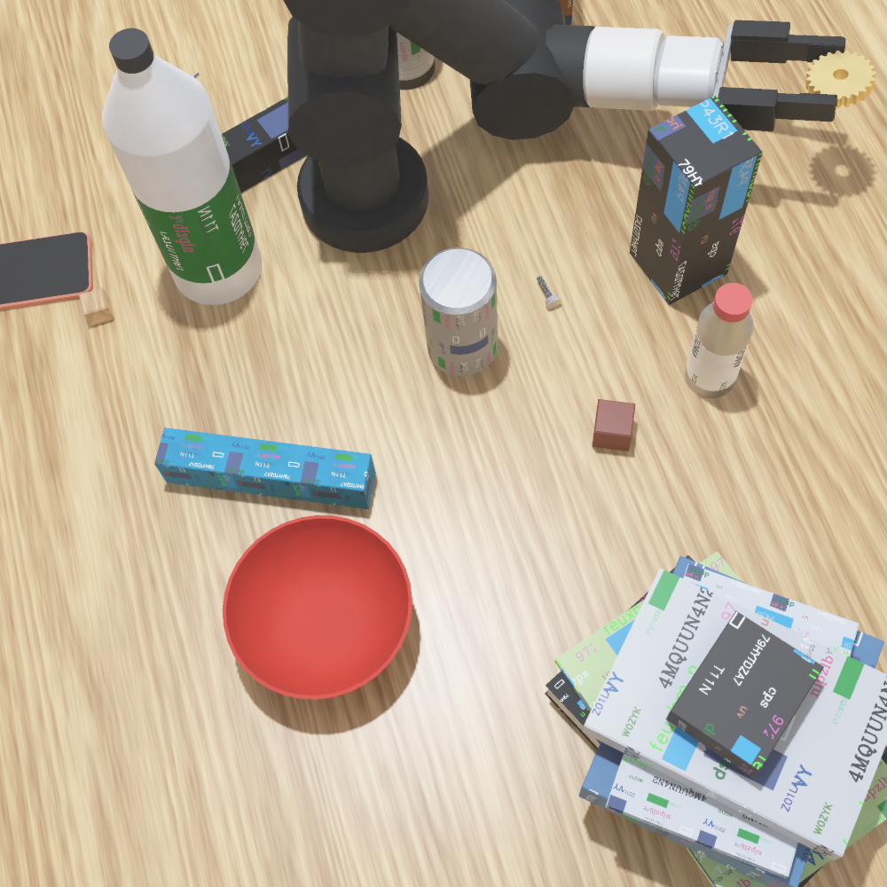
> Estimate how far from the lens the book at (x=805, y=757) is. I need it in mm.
about 896 mm
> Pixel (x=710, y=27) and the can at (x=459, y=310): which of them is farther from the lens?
pixel (x=710, y=27)
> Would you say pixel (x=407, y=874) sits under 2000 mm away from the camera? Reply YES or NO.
YES
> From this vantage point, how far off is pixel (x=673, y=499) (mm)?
about 1110 mm
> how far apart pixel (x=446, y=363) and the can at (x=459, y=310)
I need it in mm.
about 96 mm
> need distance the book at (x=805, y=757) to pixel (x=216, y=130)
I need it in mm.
about 670 mm
